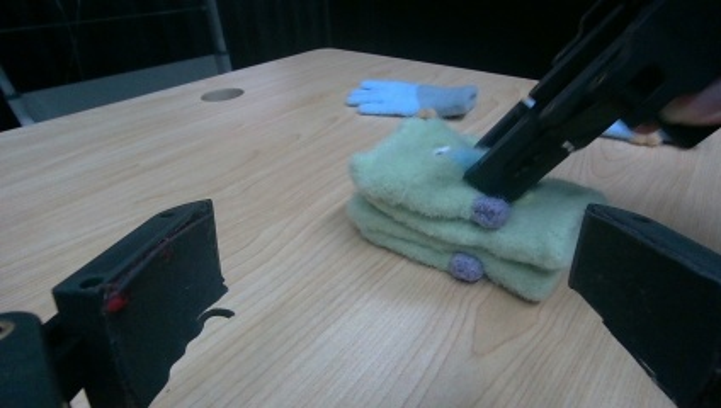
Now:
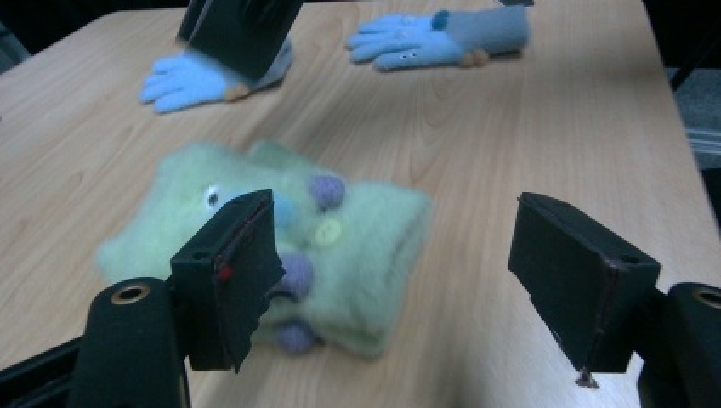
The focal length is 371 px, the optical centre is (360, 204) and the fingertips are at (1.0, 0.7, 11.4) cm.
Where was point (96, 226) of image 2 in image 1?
[308, 166]
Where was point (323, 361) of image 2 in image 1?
[485, 294]
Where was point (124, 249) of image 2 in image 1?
[379, 158]
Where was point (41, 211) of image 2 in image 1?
[268, 149]
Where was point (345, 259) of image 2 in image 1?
[536, 213]
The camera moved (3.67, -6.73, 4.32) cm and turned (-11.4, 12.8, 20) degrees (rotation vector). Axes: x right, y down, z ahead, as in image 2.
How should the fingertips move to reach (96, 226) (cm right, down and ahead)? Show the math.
Same point in image 1: (308, 166)
Lens distortion: small
With the camera's turn undone = (308, 166) rotated by (11.4, -12.8, -20) degrees = (192, 123)
Parallax in y = 123 − 226 = -103 px
Pixels from centre = 123 − 204 = -81 px
Depth = (focal length × move down − pixels from centre × move ahead) ÷ parallax = (371 × (-6.73) − (-81) × 4.32) ÷ (-103) = (-2496.83 − (-349.92)) ÷ (-103) = -2146.91 ÷ (-103) = 20.8 cm
Right of the camera ≈ -15.0 cm
Down from the camera ≈ 1.3 cm
Offset = (right, down, depth) − fingertips = (-15.0, 1.3, 20.8) − (1.0, 0.7, 11.4) = (-16.0, 0.6, 9.4) cm
Would the fingertips close on that exact spot? no
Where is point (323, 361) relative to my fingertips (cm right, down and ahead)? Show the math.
Same point in image 1: (485, 294)
Lens distortion: small
With the camera's turn undone = (485, 294) rotated by (11.4, -12.8, -20) degrees = (407, 186)
Parallax in y = 186 − 361 = -175 px
Pixels from centre = 186 − 204 = -18 px
Depth = (focal length × move down − pixels from centre × move ahead) ÷ parallax = (371 × (-6.73) − (-18) × 4.32) ÷ (-175) = (-2496.83 − (-77.76)) ÷ (-175) = -2419.07 ÷ (-175) = 13.8 cm
Right of the camera = (x − centre x) × depth ÷ focal length = (323 − 360) × 13.8 ÷ 371 = -1.4 cm
Down from the camera = (y − centre y) × depth ÷ focal length = (361 − 204) × 13.8 ÷ 371 = 5.8 cm
Offset = (right, down, depth) − fingertips = (-1.4, 5.8, 13.8) − (1.0, 0.7, 11.4) = (-2.4, 5.1, 2.4) cm
Would the fingertips close on that exact spot? no
